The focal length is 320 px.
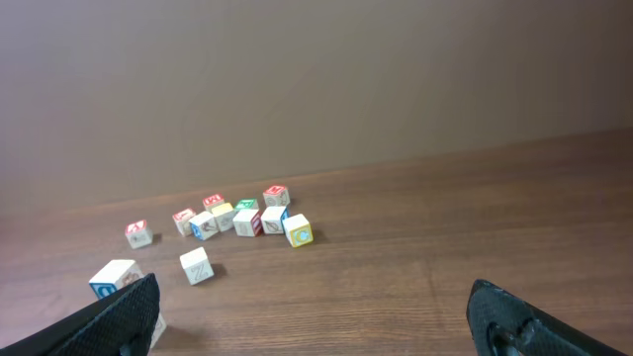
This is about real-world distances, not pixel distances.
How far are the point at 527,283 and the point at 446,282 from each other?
0.075 metres

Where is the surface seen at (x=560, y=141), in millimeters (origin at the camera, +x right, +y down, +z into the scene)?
(442, -63, 569)

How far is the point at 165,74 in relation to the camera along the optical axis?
0.577m

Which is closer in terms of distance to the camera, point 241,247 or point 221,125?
point 241,247

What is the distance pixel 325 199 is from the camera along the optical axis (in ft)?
1.767

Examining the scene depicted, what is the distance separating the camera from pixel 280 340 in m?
0.306

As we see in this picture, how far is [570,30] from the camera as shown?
51.1 cm

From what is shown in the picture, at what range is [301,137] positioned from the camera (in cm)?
61.6

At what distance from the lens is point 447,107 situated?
1.889 feet

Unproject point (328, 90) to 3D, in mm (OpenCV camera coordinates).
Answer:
(28, -155, 574)

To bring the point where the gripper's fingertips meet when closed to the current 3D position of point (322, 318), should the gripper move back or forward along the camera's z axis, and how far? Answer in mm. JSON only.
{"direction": "forward", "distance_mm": 226}

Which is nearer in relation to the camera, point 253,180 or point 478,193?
point 478,193

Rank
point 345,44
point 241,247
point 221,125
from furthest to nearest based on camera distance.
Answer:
1. point 221,125
2. point 345,44
3. point 241,247

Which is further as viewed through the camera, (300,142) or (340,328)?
(300,142)

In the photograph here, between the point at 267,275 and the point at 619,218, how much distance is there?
42.0cm

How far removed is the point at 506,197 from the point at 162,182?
0.633 meters

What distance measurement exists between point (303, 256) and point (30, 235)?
22.92 inches

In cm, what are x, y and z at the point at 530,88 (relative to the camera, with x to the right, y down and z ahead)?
(37.8, -15.4, 55.3)

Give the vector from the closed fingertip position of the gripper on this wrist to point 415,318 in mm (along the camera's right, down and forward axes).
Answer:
(97, 99, 205)

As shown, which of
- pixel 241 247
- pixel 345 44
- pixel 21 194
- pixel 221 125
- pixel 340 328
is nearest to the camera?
pixel 340 328

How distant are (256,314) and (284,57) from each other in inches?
16.26

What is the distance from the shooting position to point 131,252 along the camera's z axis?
49.7cm

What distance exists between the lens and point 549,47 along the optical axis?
0.524 m

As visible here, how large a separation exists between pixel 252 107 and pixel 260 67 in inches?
2.88

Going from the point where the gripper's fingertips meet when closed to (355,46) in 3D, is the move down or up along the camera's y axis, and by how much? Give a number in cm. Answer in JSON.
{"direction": "up", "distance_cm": 25.4}

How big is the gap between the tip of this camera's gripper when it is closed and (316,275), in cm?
29.5

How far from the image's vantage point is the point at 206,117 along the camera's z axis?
23.92 inches
